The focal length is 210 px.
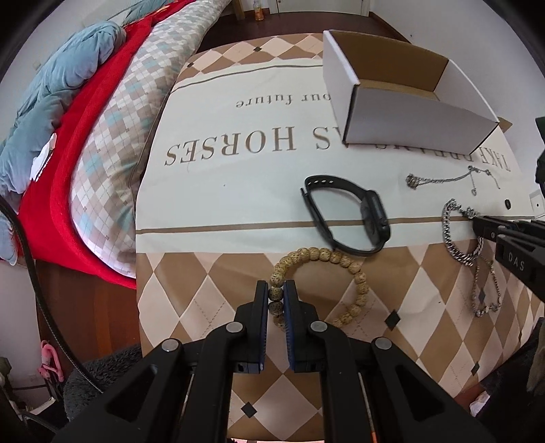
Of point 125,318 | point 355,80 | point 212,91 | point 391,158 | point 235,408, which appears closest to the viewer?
point 355,80

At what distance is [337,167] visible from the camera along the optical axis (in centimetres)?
17.3

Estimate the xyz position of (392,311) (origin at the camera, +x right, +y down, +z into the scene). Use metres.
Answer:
(0.094, 0.064, 0.138)

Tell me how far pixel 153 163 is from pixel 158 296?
147 millimetres

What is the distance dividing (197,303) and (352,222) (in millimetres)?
144

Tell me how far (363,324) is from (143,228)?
22.0cm

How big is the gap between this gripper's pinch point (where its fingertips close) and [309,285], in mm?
35

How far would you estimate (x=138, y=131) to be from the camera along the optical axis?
0.846 ft

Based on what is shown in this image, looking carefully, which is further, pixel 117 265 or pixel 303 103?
pixel 117 265

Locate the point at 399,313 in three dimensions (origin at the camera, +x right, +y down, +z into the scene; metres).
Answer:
(0.101, 0.066, 0.137)

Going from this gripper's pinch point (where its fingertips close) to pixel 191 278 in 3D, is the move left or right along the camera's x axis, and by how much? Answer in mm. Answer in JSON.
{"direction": "left", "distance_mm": 69}

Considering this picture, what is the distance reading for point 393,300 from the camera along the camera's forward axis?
0.461 ft

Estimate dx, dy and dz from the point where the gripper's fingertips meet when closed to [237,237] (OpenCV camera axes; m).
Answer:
(-0.029, -0.030, 0.038)

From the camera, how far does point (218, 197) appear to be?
7.07 inches

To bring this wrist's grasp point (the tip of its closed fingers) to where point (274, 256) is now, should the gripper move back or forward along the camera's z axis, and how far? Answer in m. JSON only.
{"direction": "forward", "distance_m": 0.030}

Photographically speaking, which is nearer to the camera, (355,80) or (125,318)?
(355,80)

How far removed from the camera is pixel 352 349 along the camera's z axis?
0.218 feet

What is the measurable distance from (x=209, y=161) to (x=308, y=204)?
0.11 metres

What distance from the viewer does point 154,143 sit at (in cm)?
21.2

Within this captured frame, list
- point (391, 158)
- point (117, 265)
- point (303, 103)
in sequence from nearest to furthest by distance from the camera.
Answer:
point (391, 158)
point (303, 103)
point (117, 265)

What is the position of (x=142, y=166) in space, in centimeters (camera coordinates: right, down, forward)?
(-21.3, -10.4, 27.8)

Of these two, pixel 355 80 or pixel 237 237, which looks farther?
pixel 237 237

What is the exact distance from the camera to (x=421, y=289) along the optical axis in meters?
0.14

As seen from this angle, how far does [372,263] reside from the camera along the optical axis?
5.91 inches

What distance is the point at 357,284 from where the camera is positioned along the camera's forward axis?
14.7 cm

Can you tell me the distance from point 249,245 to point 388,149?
161 mm

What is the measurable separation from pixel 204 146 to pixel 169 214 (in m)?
0.08
